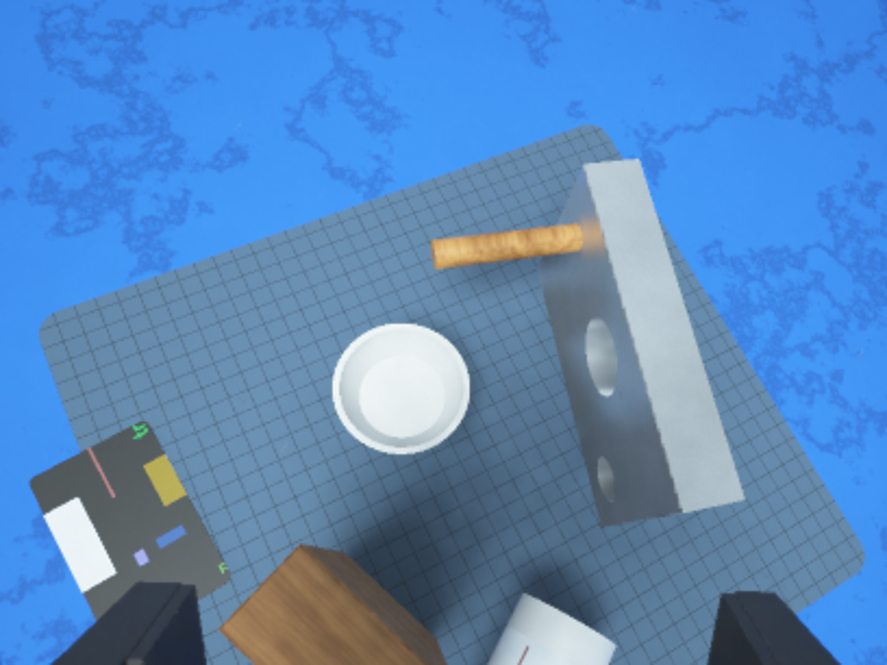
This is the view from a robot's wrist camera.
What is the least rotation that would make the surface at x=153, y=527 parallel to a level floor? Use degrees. 0°
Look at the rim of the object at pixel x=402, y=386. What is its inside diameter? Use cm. 5.8 cm
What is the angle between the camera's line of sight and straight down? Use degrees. 22°
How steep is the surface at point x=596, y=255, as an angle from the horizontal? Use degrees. 89°
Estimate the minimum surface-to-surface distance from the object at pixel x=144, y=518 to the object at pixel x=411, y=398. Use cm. 7.8 cm
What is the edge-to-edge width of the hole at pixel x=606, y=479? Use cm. 2.1 cm
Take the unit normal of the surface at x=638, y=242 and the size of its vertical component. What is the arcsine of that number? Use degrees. 90°
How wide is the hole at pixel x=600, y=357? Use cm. 3.5 cm
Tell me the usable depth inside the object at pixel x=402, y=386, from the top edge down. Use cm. 1.6 cm
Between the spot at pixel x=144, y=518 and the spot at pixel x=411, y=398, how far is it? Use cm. 13.1 cm
